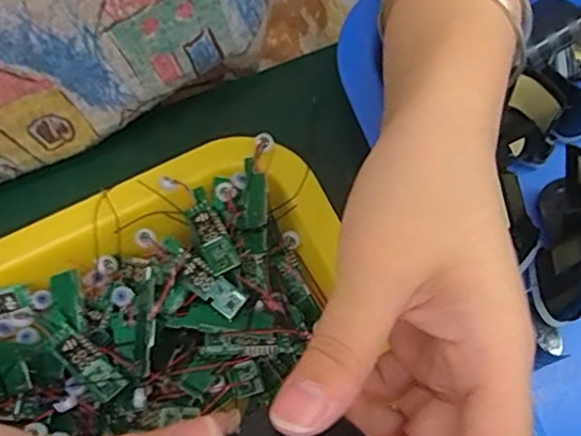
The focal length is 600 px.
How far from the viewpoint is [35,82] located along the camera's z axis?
264mm

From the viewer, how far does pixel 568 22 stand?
11.27 inches

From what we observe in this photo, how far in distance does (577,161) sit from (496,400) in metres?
0.15

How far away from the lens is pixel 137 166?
322 mm

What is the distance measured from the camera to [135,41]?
0.871ft

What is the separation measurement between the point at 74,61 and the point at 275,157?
8.3cm

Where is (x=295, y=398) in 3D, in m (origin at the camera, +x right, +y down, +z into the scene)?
(0.002, 0.045, 0.148)

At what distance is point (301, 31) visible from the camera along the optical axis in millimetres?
362

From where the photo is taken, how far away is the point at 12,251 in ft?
0.91

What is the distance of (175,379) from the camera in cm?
25.0

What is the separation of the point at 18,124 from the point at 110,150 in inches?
2.00

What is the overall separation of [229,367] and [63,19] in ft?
0.47

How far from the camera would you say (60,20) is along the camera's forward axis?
246mm

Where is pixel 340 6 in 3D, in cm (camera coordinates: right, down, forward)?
(2.8, -10.4, 32.5)

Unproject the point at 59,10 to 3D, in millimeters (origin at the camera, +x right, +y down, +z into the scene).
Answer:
(-77, -70, 243)

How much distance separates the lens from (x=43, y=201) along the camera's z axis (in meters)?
0.32
